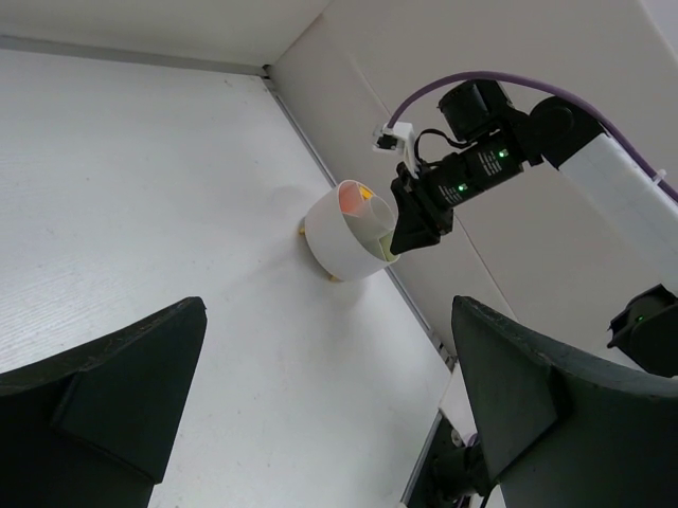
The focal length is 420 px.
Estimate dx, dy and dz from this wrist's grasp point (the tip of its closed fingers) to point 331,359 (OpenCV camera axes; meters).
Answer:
(-0.010, 0.123, 0.433)

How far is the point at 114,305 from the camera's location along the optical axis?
15.53 inches

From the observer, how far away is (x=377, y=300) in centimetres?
74.1

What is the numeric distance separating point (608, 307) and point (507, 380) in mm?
778

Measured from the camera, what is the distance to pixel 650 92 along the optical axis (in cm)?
62.0

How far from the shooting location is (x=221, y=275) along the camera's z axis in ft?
1.666

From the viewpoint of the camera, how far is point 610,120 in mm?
650

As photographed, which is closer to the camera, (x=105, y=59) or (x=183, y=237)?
(x=183, y=237)

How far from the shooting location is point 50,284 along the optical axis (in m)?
0.361

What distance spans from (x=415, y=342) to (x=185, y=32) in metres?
0.639

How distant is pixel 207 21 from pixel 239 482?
631 mm

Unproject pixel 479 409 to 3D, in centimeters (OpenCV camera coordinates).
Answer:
(4.1, 4.4, 12.2)

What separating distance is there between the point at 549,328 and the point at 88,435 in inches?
33.57

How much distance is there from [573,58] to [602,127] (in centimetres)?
32.0

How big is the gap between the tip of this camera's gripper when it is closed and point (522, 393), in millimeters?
75

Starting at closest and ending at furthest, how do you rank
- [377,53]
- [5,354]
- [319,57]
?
1. [5,354]
2. [377,53]
3. [319,57]

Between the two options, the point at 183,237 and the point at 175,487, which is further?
the point at 183,237

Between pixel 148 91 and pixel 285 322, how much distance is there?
14.35 inches

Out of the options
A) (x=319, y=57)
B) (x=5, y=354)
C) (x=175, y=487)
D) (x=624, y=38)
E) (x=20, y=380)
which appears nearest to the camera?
(x=20, y=380)

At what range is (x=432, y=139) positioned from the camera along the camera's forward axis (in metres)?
0.783

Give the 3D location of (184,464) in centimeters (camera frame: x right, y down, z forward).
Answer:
(-14.3, 18.6, 37.5)

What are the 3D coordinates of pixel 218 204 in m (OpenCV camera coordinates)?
(-0.166, -0.074, 0.559)

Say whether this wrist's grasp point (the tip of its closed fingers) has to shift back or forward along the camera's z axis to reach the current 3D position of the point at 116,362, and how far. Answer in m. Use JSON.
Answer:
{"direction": "back", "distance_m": 0.057}

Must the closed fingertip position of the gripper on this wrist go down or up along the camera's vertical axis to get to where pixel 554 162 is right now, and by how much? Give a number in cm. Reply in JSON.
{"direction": "up", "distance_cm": 12.0}

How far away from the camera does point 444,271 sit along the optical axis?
85.2 cm

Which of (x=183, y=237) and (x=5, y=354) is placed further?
(x=183, y=237)

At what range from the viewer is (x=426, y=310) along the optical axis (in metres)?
0.892
